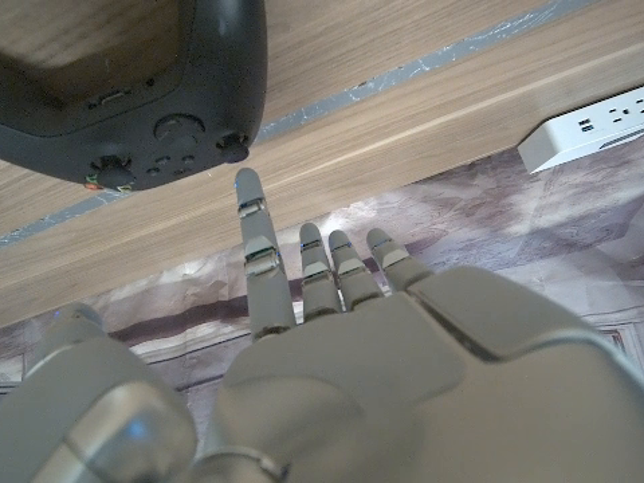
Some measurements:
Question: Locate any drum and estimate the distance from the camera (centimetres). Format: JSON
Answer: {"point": null, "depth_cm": null}

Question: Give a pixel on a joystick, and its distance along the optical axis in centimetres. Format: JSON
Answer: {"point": [77, 138], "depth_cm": 13}

